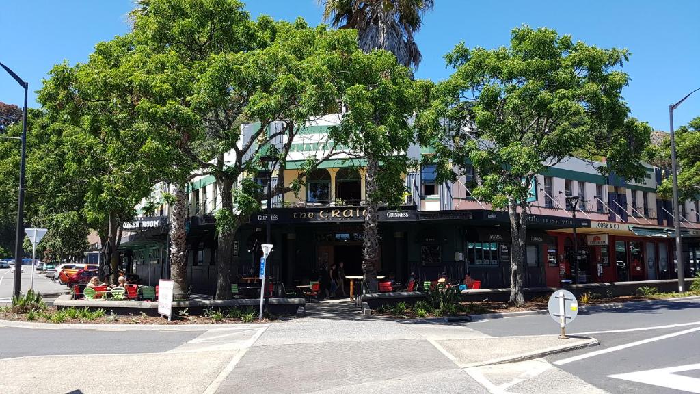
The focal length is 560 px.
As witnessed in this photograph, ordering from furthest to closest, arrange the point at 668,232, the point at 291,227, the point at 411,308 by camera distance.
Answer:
the point at 668,232
the point at 291,227
the point at 411,308

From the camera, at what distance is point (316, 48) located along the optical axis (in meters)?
17.1

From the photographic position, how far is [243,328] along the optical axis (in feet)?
49.1

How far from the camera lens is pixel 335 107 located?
53.7 feet

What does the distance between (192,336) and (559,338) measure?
8.56 m

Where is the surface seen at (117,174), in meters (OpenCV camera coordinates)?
(-7.10, -0.68, 17.25)

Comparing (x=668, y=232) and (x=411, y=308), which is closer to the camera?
(x=411, y=308)

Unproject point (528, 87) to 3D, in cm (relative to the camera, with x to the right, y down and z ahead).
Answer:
(592, -362, 1873)

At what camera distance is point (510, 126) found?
771 inches

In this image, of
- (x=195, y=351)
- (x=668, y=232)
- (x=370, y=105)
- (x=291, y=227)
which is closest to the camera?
(x=195, y=351)

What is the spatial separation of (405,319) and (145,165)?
893 cm

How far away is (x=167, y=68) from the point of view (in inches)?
651

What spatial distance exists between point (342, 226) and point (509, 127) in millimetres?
9259

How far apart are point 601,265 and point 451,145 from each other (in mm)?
17463

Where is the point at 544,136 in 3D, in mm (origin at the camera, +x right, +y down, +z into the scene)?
(7021, -2184, 20359)

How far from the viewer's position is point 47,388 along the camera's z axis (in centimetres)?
794

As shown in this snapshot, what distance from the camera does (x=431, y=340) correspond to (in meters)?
12.5

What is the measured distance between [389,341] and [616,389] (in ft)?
17.7

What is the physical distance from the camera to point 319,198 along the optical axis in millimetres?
25062

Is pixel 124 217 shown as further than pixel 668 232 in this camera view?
No

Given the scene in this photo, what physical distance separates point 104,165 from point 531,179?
15509mm

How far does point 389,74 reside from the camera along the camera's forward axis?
18.0m

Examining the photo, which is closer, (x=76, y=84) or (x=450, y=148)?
(x=76, y=84)
